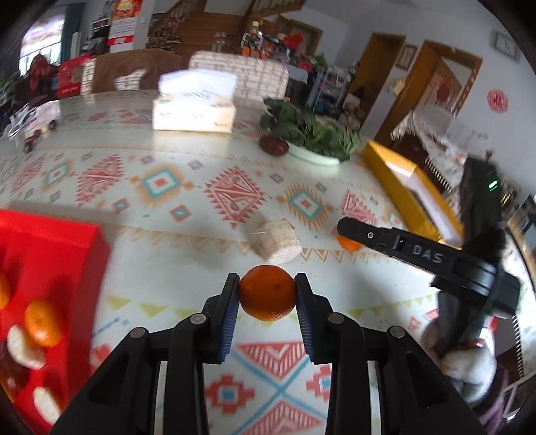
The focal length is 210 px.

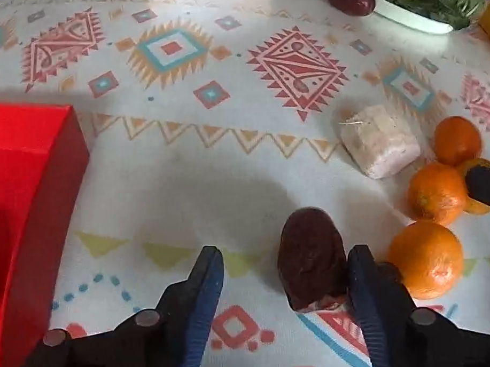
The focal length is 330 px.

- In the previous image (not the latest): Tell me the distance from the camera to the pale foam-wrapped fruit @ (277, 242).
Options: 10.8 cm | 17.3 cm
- 17.3 cm
